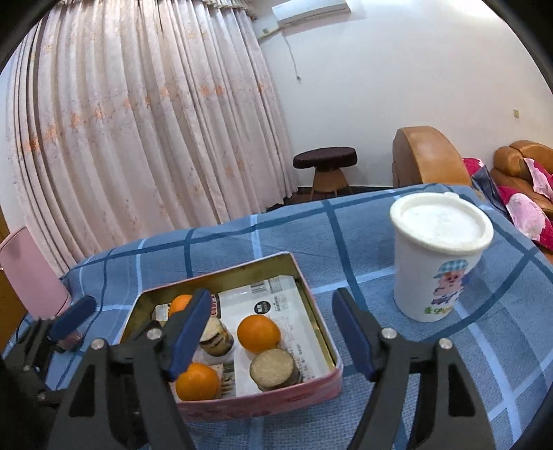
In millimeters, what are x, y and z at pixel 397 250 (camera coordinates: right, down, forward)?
(110, 11, 158)

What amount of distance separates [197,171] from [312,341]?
140.5 centimetres

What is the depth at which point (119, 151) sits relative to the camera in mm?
911

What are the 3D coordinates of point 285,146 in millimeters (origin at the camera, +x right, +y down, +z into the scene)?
(171, -1034, 2260)

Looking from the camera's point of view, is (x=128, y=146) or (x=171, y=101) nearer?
(x=128, y=146)

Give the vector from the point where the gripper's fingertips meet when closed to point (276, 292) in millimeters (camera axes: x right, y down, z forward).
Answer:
(6, 29, 113)

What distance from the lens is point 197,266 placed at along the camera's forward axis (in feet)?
0.936

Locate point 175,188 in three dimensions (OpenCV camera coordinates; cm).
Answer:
(-62.5, -31.8, 127.7)

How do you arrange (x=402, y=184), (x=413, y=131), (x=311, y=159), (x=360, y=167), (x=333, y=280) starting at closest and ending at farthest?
(x=333, y=280)
(x=413, y=131)
(x=402, y=184)
(x=311, y=159)
(x=360, y=167)

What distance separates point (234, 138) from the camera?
1661 mm

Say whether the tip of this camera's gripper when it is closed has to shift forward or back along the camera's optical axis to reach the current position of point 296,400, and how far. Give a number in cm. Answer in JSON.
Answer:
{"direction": "back", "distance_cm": 1.8}

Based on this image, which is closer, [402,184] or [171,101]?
[171,101]

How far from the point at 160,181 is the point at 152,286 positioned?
42.83 inches

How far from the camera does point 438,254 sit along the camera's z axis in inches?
4.32

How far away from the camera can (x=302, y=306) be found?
0.707ft

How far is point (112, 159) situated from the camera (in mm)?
863

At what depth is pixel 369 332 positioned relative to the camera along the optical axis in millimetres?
73

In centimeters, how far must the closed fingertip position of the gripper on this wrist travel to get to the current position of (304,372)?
8.2

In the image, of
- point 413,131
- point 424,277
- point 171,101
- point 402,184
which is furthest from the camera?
point 402,184

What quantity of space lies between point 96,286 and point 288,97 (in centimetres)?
248.9

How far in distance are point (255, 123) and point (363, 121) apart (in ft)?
3.768

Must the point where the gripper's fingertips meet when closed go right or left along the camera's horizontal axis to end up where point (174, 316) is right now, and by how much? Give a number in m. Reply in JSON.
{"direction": "left", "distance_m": 0.046}

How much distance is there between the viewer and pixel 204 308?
104 millimetres

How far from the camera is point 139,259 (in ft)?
1.014

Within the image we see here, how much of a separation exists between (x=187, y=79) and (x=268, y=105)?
3.351 ft

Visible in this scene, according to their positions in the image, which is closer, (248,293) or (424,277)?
(424,277)
